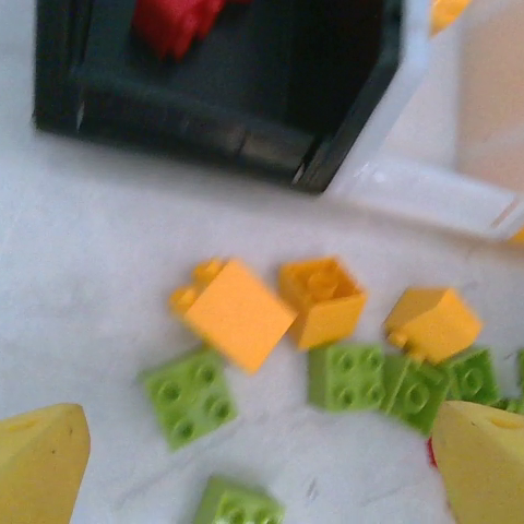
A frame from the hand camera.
**Question:** With y growing downward, would a filter keeping objects whose y is smaller than the y of the lime green brick at <471, 371> keep the red lego at <169, 24>?
**Answer:** yes

**Question:** Suppose the square green brick at <187, 390> stays put and the lime green brick at <471, 371> gets nudged away from it. Seen from the camera, does the lime green brick at <471, 371> slide right or left?
**Answer:** right

**Question:** To close the gap between the red lego at <169, 24> and the lime green brick at <471, 371> by moving only the red lego at <169, 24>, which way should the arm slide it in the image, left or right?
**Answer:** right

